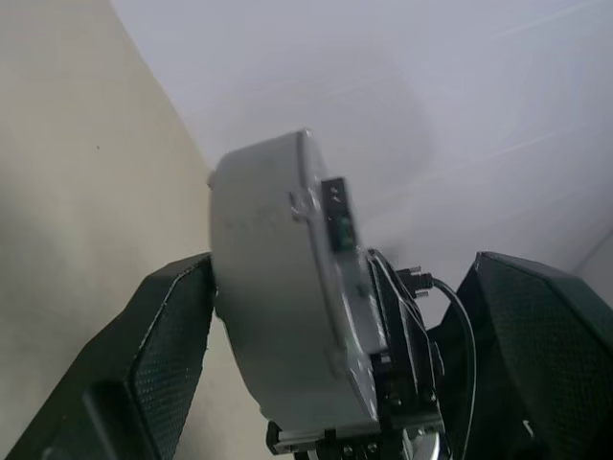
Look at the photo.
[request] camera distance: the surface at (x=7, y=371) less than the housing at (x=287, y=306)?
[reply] no
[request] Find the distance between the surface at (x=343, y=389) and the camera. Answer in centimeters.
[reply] around 8.9cm
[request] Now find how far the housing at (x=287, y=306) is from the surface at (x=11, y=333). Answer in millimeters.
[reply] around 158mm
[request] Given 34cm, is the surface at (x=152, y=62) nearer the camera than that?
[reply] no
